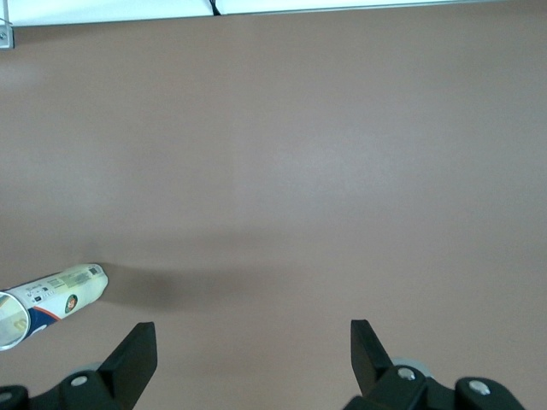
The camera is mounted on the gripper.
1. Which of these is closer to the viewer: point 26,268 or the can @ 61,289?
The can @ 61,289 is closest.
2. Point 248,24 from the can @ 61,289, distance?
They're about 0.542 m apart.
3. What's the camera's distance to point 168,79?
Point 168,79 sits about 0.609 m away.
